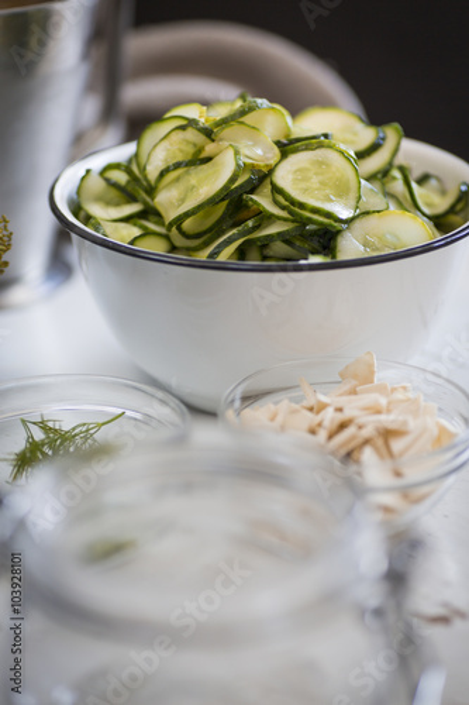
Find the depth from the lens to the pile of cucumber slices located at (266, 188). 0.634 metres
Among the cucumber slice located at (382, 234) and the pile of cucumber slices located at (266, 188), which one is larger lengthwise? the pile of cucumber slices
